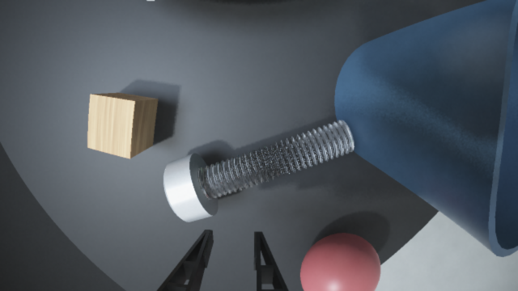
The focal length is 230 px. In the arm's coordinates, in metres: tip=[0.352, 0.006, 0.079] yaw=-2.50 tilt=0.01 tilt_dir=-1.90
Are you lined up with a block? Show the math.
Block: at (121, 123)
Going straight down, the gripper lands at: (239, 195)
Offset right in the image ≈ -0.062 m
Offset up in the image ≈ 0.052 m
Image right, in the arm's axes = (cos(yaw), sin(yaw)) = (cos(-2.50), sin(-2.50)) = (-0.801, -0.598)
Image up, in the arm's axes = (-sin(yaw), cos(yaw)) = (0.598, -0.801)
Move = offset right * image right + offset up * image up = -0.062 * (-0.801, -0.598) + 0.052 * (0.598, -0.801) = (0.081, -0.005) m
Target = tip + move = (0.352, 0.006) + (0.081, -0.005) = (0.433, 0.001) m
Length of the move = sqrt(0.081^2 + (-0.005)^2) = 0.081 m
Lined up (within 0.02 m)? 0.081 >= 0.02, so no
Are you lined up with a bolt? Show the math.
Bolt: at (203, 184)
Going straight down, the gripper lands at: (239, 195)
Offset right in the image ≈ -0.018 m
Offset up in the image ≈ 0.018 m
Image right, in the arm's axes = (cos(yaw), sin(yaw)) = (cos(-2.50), sin(-2.50)) = (-0.801, -0.598)
Image up, in the arm's axes = (-sin(yaw), cos(yaw)) = (0.598, -0.801)
Move = offset right * image right + offset up * image up = -0.018 * (-0.801, -0.598) + 0.018 * (0.598, -0.801) = (0.025, -0.004) m
Target = tip + move = (0.352, 0.006) + (0.025, -0.004) = (0.377, 0.002) m
Length of the move = sqrt(0.025^2 + (-0.004)^2) = 0.025 m
Lined up (within 0.02 m)? 0.025 >= 0.02, so no
